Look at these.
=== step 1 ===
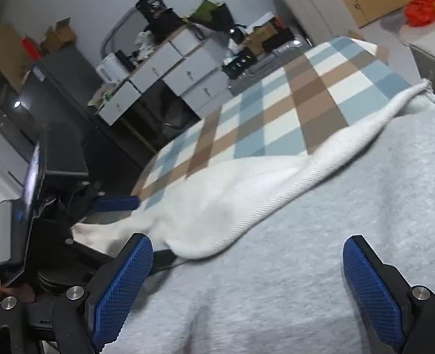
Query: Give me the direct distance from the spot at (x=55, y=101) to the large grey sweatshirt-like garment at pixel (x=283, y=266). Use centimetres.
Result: 219.2
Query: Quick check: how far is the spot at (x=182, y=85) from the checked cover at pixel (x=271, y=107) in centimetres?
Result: 121.8
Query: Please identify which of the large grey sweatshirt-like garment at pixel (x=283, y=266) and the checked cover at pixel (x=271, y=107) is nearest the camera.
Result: large grey sweatshirt-like garment
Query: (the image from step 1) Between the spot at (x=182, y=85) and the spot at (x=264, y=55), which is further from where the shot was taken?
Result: spot at (x=182, y=85)
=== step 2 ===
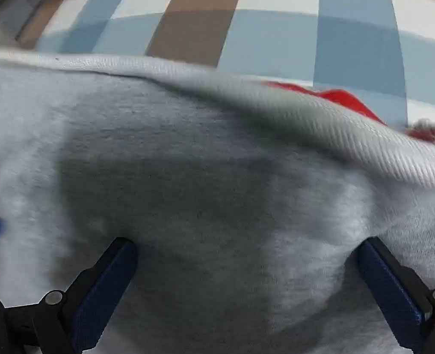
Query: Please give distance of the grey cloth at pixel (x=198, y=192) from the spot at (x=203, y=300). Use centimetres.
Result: 5.0
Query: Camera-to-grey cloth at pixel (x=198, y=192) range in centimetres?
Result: 11.8
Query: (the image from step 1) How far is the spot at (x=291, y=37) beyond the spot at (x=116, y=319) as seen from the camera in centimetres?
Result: 99.2
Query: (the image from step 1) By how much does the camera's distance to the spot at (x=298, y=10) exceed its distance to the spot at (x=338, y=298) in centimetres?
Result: 98.4
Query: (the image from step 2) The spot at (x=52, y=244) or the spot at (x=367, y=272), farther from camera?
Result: spot at (x=52, y=244)
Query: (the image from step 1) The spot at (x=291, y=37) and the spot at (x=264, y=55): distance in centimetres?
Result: 16.2
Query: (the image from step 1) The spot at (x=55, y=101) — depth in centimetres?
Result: 176.4
